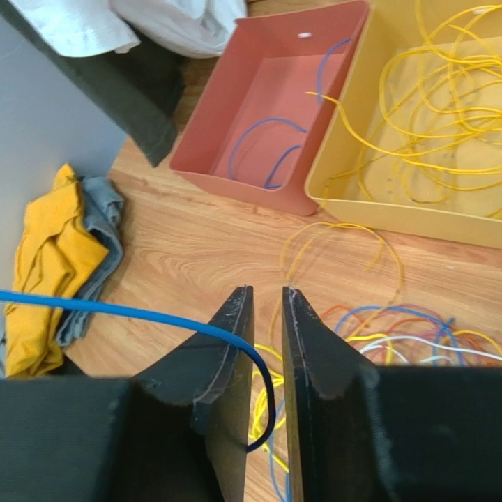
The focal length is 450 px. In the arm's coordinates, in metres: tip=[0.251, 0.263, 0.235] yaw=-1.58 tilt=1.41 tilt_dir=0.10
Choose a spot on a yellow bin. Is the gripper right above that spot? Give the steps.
Yellow bin: pixel (379, 180)
Where the gripper would land: (450, 398)
Gap right in the picture ≈ -0.024 m
Gap up in the picture ≈ 0.193 m
Picture right, in the arm's axes = (cos(yaw), sin(yaw)) = (cos(-1.58), sin(-1.58)) = (-0.009, -1.000)
Picture up, in the arm's axes = (-sin(yaw), cos(yaw)) = (1.000, -0.009)
Move = gap right × picture right + gap up × picture up = -0.024 × (-0.009, -1.000) + 0.193 × (1.000, -0.009) = (0.193, 0.022) m
Target = tip + move = (0.251, 0.263) + (0.193, 0.022) = (0.444, 0.285) m
Length of the move = √(0.193² + 0.022²) = 0.194 m
Lined up (within 0.02 m)? 0.194 ≥ 0.02, so no
